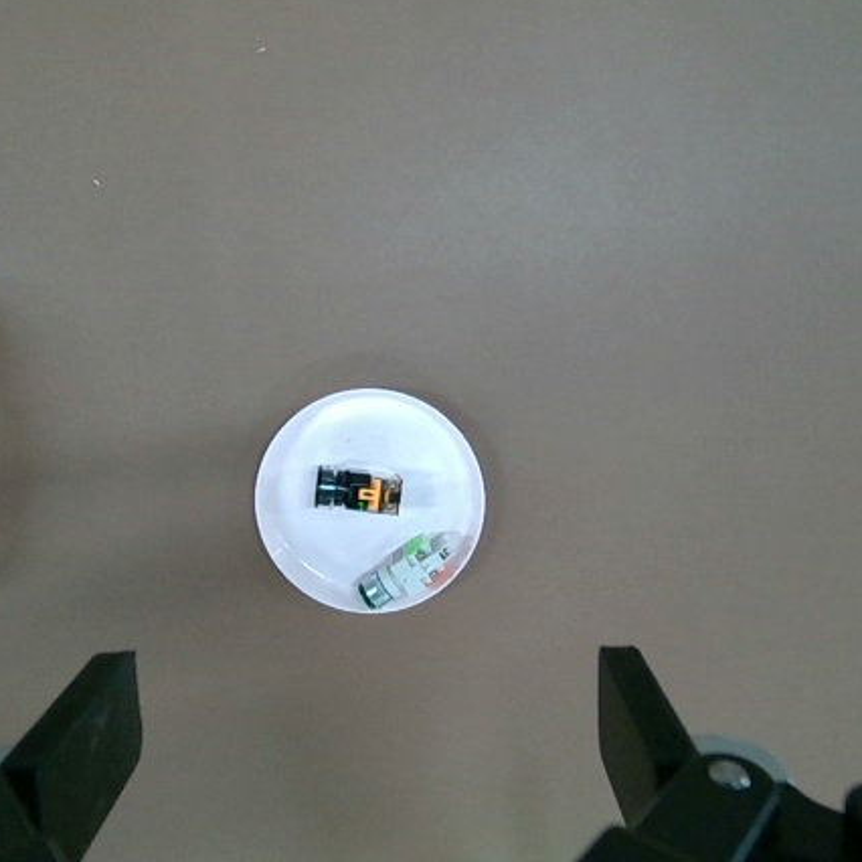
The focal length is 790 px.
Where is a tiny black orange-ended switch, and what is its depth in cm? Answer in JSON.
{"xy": [340, 486], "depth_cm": 61.2}
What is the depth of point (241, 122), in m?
0.617
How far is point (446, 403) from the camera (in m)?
0.639
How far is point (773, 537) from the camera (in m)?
0.649
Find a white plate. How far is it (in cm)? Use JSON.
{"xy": [322, 549], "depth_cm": 64.8}
